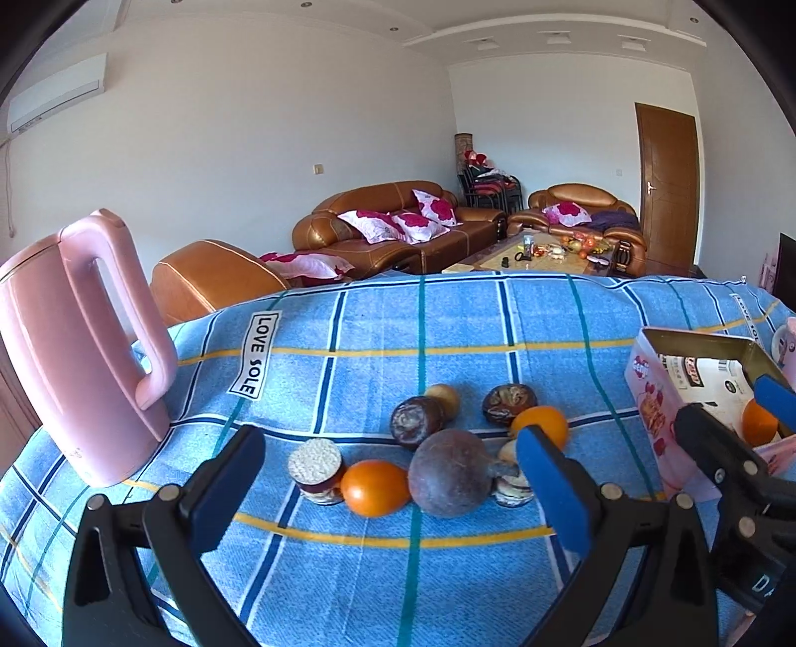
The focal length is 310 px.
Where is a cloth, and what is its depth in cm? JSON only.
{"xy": [308, 574], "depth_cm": 12.3}
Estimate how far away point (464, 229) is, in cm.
264.1
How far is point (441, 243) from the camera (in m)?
2.270
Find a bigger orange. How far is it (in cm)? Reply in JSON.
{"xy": [553, 423], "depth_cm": 16.6}
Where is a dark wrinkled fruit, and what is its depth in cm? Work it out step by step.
Position in the image: (418, 416)
Edges: (394, 437), (438, 401)
Size in the image = √((438 - 394)² + (437 - 401)²) = 57 px
Actual size ≈ 3.8 cm
Depth = focal length · actual size / size in the image = 310 · 3.8 / 57 = 20.7 cm
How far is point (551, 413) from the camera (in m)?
0.171
